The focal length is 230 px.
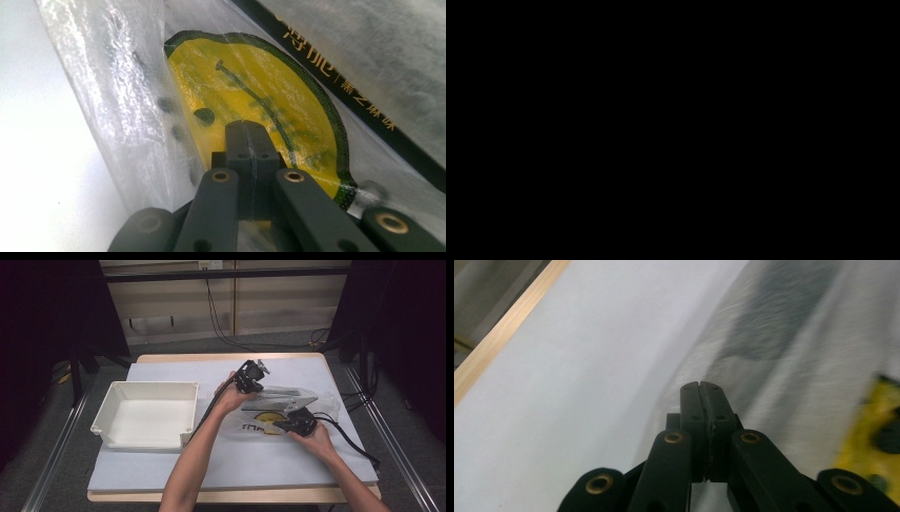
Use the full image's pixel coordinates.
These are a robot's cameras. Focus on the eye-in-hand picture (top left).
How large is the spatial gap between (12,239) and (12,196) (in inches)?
0.75

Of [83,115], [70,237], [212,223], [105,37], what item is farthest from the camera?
[105,37]

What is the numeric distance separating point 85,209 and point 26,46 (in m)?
0.118

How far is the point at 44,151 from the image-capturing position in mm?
114

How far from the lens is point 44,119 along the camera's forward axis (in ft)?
0.401

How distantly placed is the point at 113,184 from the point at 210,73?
76mm

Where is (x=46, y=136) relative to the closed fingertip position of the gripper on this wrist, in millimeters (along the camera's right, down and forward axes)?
(-100, -3, 5)

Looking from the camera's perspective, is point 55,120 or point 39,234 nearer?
point 39,234

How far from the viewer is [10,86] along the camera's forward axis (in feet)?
0.435

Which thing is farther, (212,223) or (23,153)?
(23,153)

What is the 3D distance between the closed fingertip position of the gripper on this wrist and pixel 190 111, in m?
0.032

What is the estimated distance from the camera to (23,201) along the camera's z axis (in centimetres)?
10.4

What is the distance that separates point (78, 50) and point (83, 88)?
1.35 inches

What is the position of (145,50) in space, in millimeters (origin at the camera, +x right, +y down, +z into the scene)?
(-47, -47, 140)

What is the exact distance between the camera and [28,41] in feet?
0.485

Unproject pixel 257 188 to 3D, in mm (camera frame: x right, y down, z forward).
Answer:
(12, 21, 78)

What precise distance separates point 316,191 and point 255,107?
6.6 centimetres

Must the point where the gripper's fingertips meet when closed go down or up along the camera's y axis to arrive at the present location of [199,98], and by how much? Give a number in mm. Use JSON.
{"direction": "up", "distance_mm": 24}

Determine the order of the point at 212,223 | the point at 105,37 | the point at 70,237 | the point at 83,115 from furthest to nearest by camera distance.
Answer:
the point at 105,37 → the point at 83,115 → the point at 70,237 → the point at 212,223

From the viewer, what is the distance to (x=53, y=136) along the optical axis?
0.118 meters

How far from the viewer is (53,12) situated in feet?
0.489

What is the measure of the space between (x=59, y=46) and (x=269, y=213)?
0.490 feet

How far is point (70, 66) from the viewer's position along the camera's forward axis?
0.126 metres

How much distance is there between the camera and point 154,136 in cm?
11.6

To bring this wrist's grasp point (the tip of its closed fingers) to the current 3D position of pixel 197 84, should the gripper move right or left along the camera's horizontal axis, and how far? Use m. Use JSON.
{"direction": "left", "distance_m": 0.023}

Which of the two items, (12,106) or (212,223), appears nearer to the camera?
(212,223)

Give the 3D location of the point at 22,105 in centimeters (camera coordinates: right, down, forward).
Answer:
(-11.2, -1.2, 12.7)
